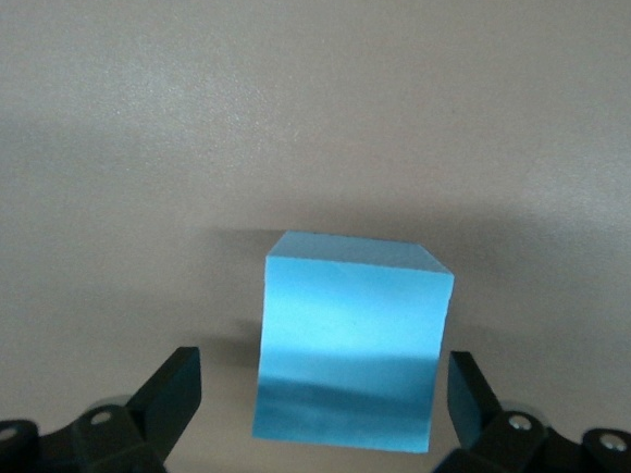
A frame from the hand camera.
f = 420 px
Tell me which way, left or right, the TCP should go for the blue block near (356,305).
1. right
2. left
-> 1. right
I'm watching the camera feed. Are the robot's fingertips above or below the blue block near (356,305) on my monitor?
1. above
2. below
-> 2. below
